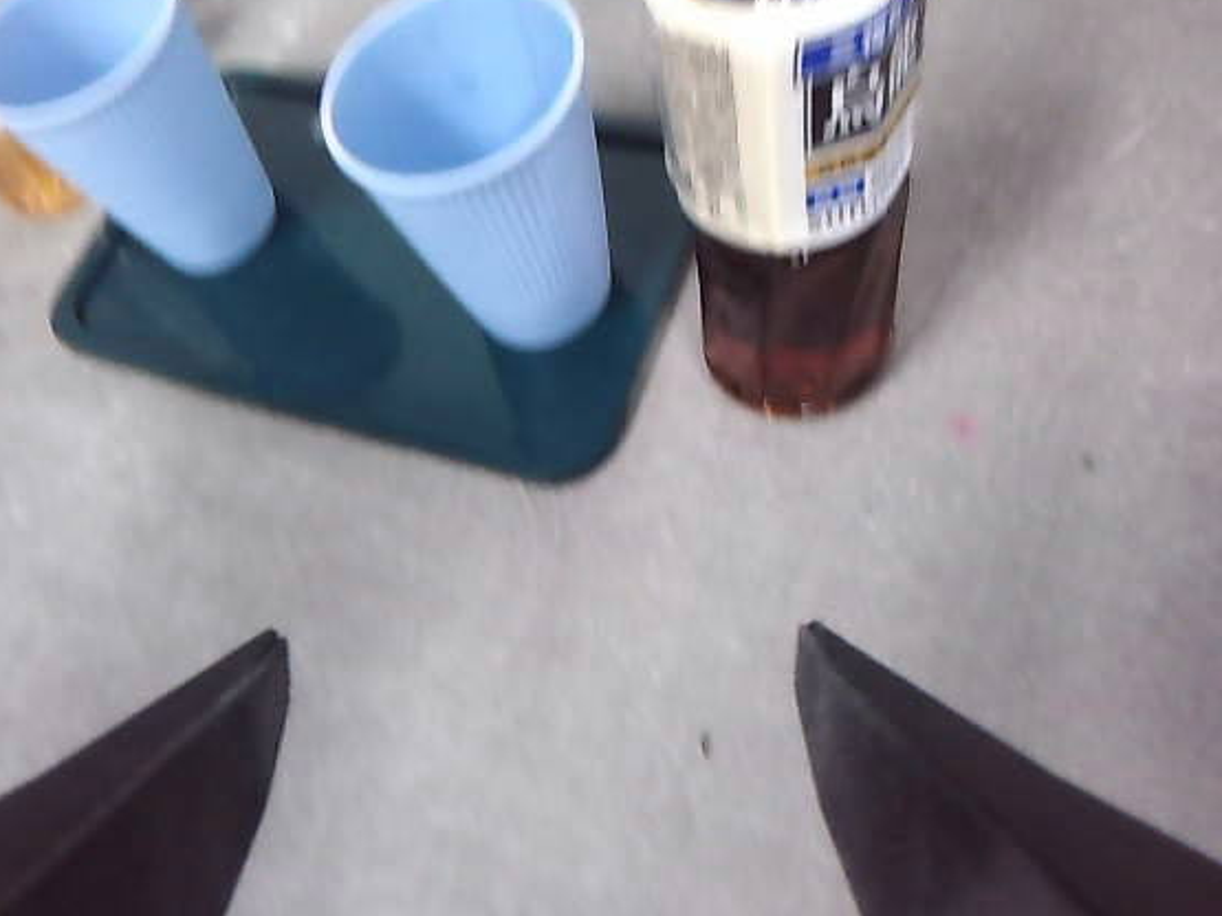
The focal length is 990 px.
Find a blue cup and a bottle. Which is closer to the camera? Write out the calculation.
Blue cup: at (91, 62), depth: about 38.8 cm
Bottle: at (787, 1), depth: about 20.7 cm
Compare the depths: 20.7 < 38.8
Closer to the camera: bottle
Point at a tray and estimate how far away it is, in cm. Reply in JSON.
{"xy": [331, 326], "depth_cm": 40.4}
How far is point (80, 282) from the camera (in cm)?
44.4
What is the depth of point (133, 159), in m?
0.363
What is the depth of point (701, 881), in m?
0.288
